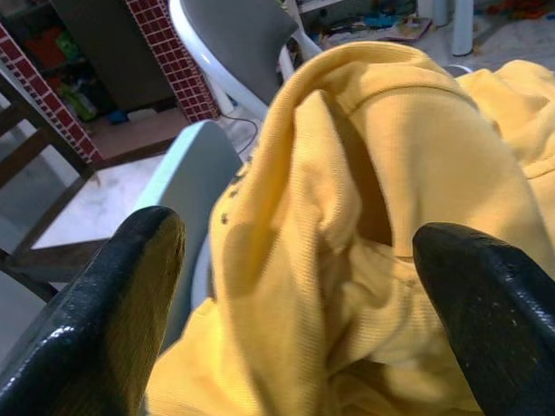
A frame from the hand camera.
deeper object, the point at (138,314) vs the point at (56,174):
the point at (56,174)
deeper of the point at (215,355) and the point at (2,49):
the point at (2,49)
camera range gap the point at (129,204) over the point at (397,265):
691 millimetres
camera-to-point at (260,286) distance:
137 millimetres
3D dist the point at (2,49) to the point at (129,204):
571 millimetres
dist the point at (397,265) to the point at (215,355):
80 millimetres
